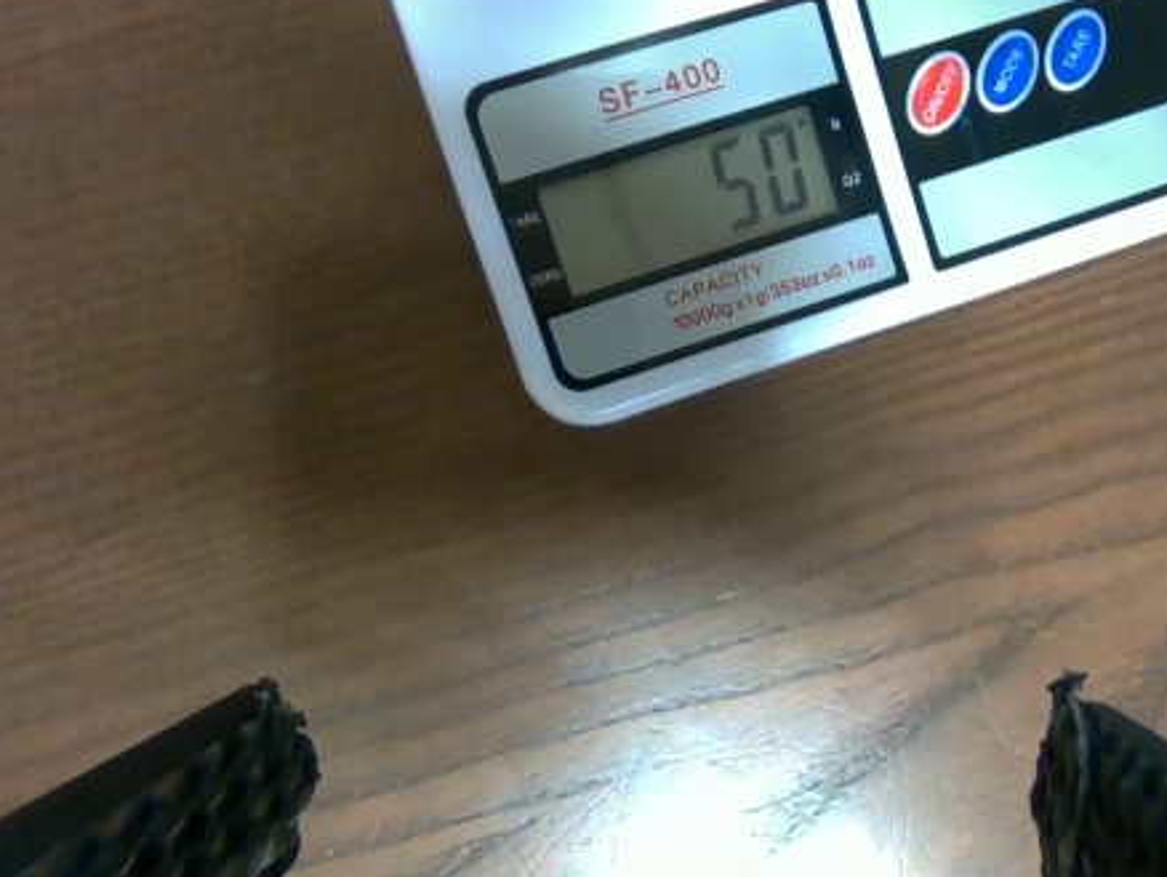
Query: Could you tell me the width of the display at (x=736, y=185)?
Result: I'd estimate 0.019 meters.
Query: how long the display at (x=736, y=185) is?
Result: I'd guess 0.051 meters.
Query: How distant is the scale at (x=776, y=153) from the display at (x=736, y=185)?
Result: roughly 0.009 meters
